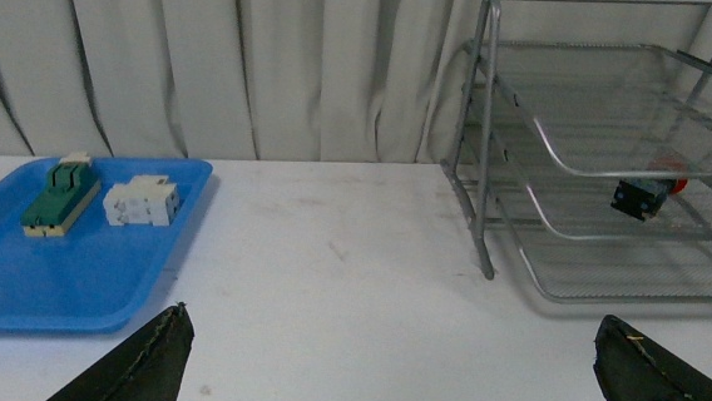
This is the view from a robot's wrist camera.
The white block at <141, 202> measures 8.4 cm across.
Width-wise, the green-and-cream switch at <60, 196> comes in at 5.6 cm.
At its longest, the green-and-cream switch at <60, 196> measures roughly 11.8 cm.
Going straight from the flat blue tray at <15, 273> to the green-and-cream switch at <60, 196> covers 11.0 cm.
